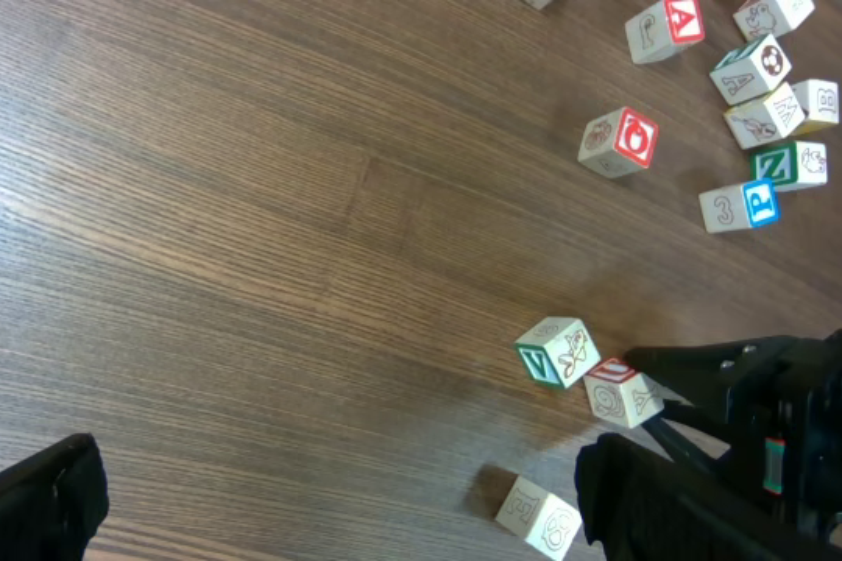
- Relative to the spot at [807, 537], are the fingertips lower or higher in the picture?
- Higher.
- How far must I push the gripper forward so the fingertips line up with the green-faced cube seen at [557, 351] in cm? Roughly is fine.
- Approximately 17 cm.
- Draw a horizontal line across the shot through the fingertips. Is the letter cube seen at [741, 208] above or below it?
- Above.
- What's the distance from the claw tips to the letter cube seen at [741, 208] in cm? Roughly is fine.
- Approximately 37 cm.
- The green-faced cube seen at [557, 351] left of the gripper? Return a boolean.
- False
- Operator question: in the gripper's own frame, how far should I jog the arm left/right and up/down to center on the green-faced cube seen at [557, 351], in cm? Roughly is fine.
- 12 cm right, 9 cm down.
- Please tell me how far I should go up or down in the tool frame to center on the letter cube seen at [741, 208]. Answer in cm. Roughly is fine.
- 3 cm down.
